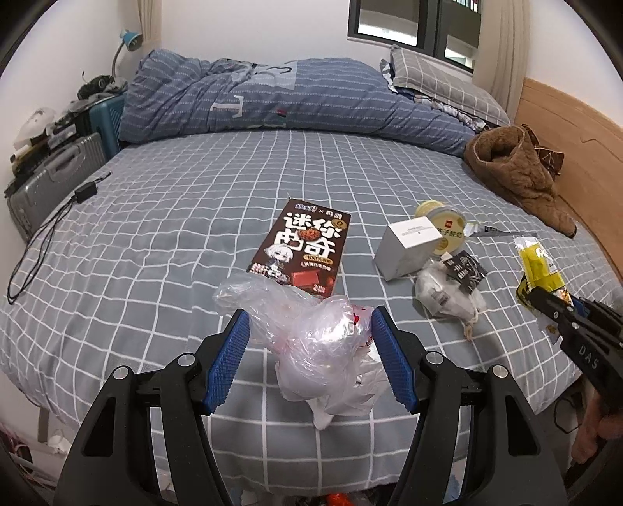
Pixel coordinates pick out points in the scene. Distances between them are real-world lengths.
The distance separating the spot at pixel (500, 274) and the spot at pixel (449, 243) is roughly 131 millimetres.
In this image, the depth of the spot at pixel (203, 106) is roughly 701 millimetres.
The camera sees the spot at pixel (204, 109) at a depth of 705 millimetres.
